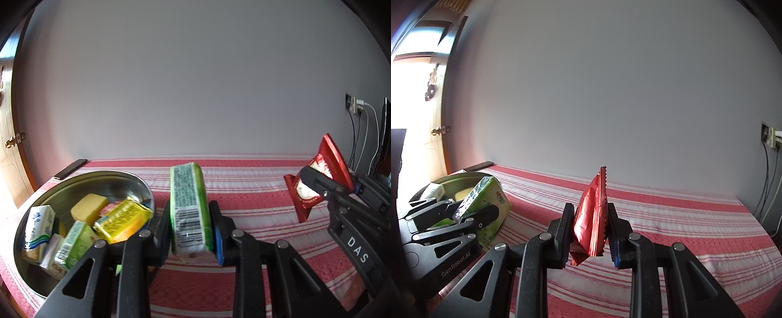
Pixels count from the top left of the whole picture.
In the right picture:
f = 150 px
Operator: Work out how far the red foil sachet seen at column 590, row 215 is from the camera's viewpoint. Use mm. Format: JSON
Robot: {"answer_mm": 96}
Operator: how far behind pixel column 561, row 43, depth-wise, is pixel column 479, row 111? Use mm. Format: JSON
Robot: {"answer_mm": 135}
Operator: Depth of pixel column 470, row 131 from the viewer? Use mm. Format: JSON
Robot: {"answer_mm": 527}
Operator: In this picture, how far from the camera is pixel column 640, row 187? Use mm. Format: JSON
Robot: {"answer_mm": 443}
Operator: Find the real distance, not the image one, between the red foil sachet seen at column 590, row 215 and pixel column 670, row 226. Use mm. Format: JSON
Robot: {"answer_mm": 255}
